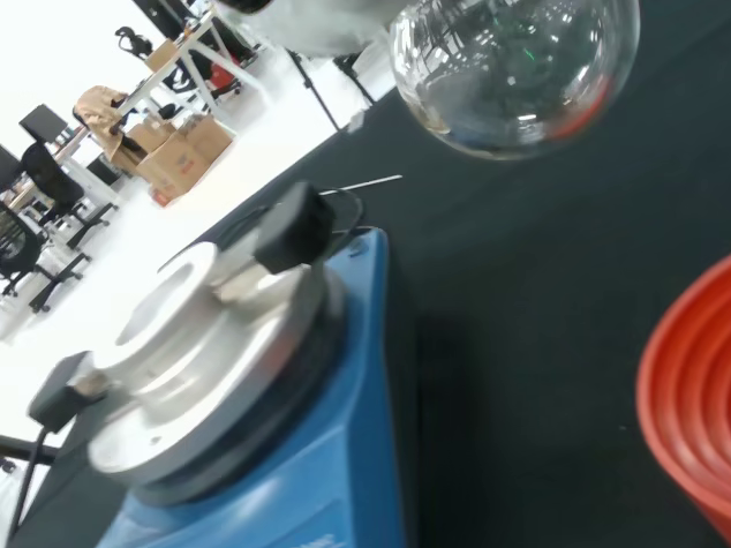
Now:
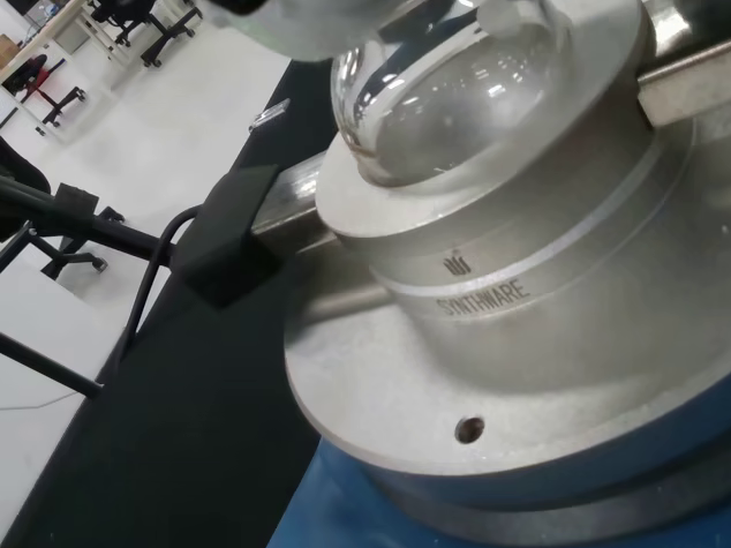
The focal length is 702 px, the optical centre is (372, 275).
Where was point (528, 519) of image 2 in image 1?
[191, 480]
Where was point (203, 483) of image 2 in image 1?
out of view
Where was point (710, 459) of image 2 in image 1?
[250, 429]
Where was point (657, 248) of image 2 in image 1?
[228, 350]
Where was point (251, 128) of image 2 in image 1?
hidden
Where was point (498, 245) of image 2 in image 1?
[164, 359]
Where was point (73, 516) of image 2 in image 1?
out of view
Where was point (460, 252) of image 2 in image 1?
[149, 366]
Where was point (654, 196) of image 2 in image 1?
[228, 330]
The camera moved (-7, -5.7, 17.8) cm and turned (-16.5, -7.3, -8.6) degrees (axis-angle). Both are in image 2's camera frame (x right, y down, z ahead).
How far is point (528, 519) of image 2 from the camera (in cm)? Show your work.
Same point in image 1: (191, 480)
Lens distortion: small
With the camera's turn undone = (191, 480) rotated by (16.5, 7.3, 8.6) degrees = (277, 250)
Shift in y = 250 - 519 = -269 px
Pixels from centre = 250 - 275 = -25 px
Depth = (focal length * move down - pixels from centre * move ahead) / shift = (702 * (-5.7) - (-25) * 17.8) / (-269) = (-4001.4 - (-445)) / (-269) = -3556.4 / (-269) = 13.2 cm
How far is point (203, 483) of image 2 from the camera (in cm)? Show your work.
Same point in image 1: out of view, so can't triangulate
Depth ≈ 32.5 cm
